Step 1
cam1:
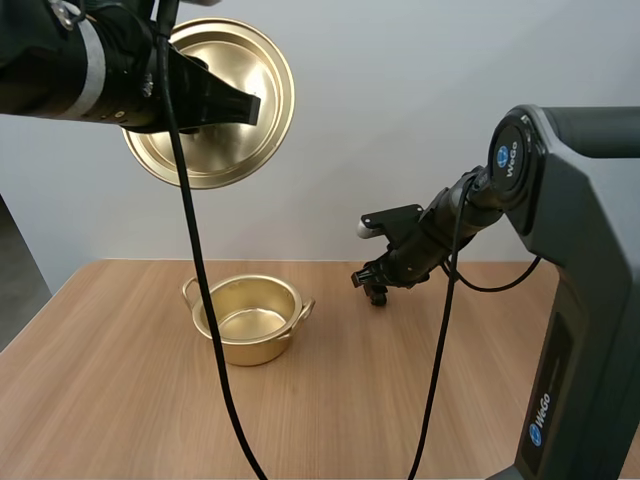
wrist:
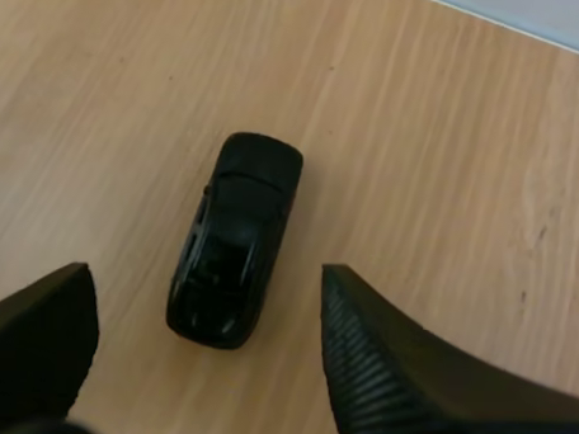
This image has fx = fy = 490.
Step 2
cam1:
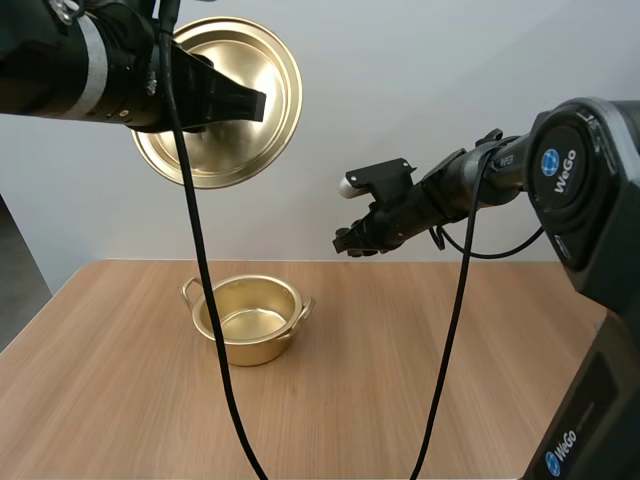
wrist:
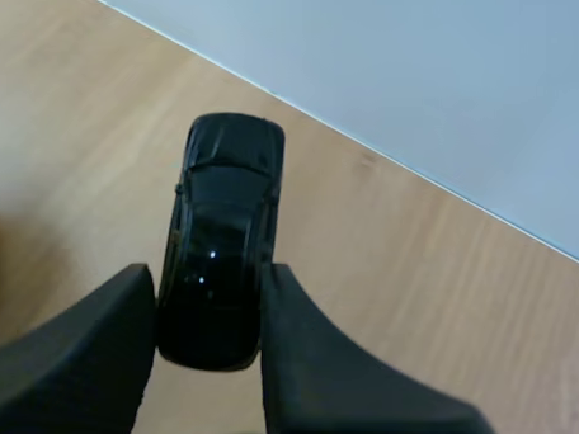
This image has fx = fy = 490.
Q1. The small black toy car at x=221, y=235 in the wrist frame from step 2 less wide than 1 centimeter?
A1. No

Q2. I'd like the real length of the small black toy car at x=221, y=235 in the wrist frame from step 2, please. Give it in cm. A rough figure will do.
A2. 7 centimeters

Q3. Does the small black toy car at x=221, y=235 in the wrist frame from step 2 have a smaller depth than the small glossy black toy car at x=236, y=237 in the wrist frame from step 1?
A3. Yes

